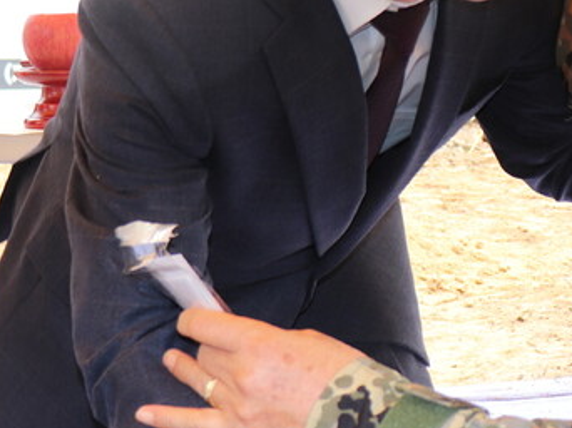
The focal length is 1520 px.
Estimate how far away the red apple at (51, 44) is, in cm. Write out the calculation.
Edges: (22, 40), (80, 40)
Actual size ≈ 11.0 cm
Size in the image = 80 − 22 = 58 px
Depth = focal length × actual size ÷ size in the image = 1520 × 11.0 ÷ 58 = 288.3 cm
